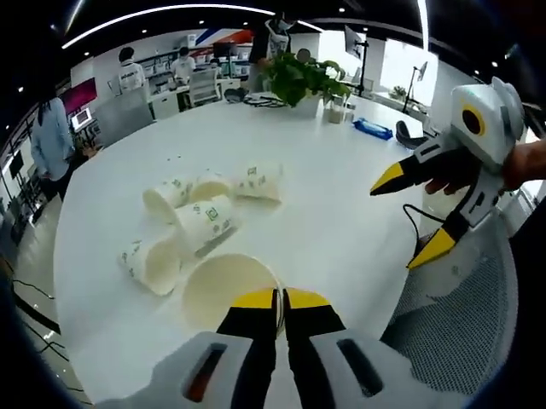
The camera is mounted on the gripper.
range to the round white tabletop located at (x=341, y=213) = 319 mm
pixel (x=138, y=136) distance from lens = 633 mm
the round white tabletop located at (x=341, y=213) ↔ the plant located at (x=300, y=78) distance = 553 mm
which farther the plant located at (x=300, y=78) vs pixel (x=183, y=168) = the plant located at (x=300, y=78)
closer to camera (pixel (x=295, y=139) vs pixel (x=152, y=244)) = pixel (x=152, y=244)
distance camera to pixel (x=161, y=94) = 2014 mm
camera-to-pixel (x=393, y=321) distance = 175 mm
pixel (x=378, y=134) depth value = 623 mm
